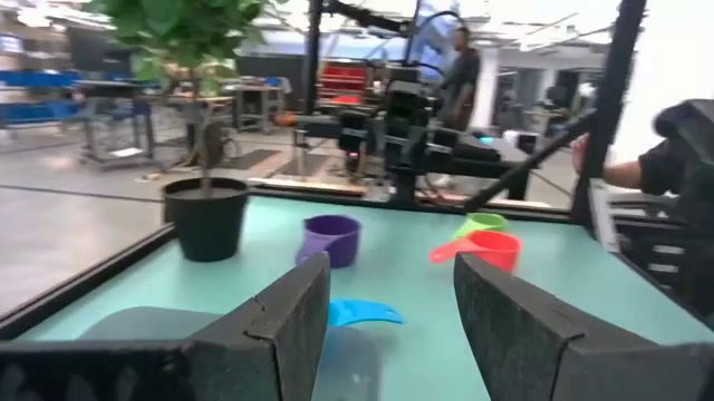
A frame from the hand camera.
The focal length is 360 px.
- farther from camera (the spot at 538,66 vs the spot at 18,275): spot at 538,66
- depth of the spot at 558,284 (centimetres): 50.1
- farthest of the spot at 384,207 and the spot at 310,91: spot at 310,91
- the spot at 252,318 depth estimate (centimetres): 6.5
